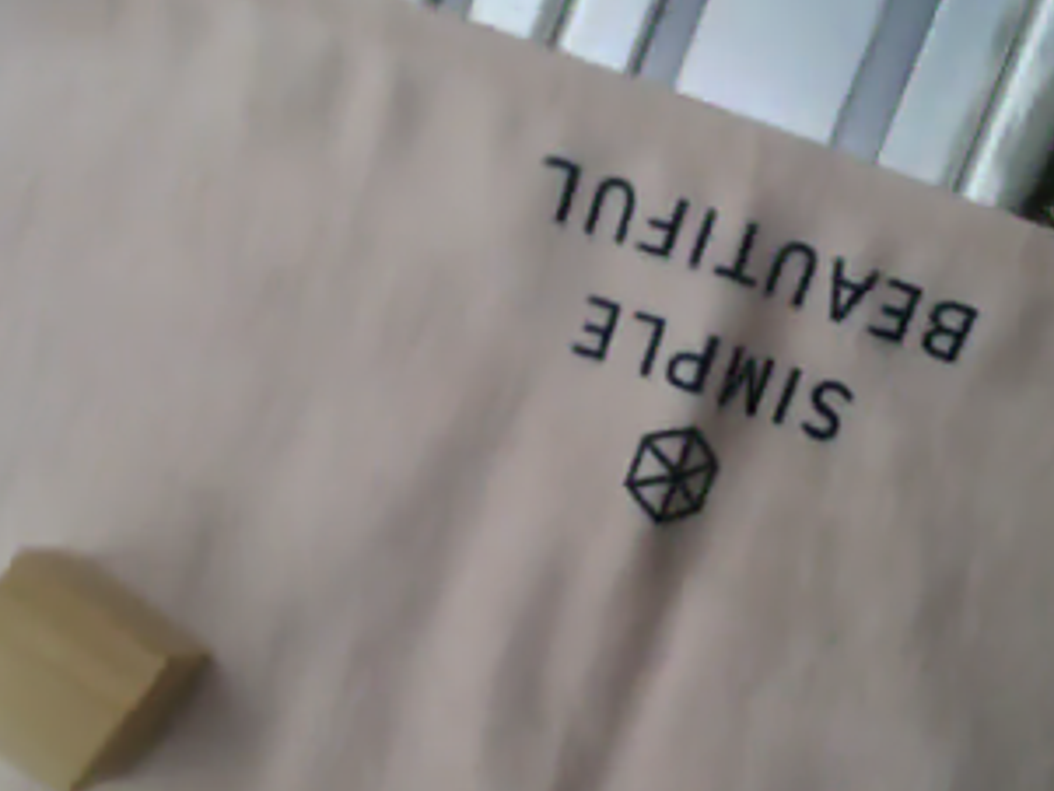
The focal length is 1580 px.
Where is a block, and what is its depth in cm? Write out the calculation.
Location: (61, 673)
Edge pixels: (4, 754), (128, 589)
Apparent size = sqrt((128 - 4)**2 + (754 - 589)**2) = 206 px
Physical size ~ 3.4 cm
Distance = focal length * physical size / apparent size = 1580 * 3.4 / 206 = 26.1 cm
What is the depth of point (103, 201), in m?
0.287
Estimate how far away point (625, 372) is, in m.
0.287
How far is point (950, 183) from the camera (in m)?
0.293
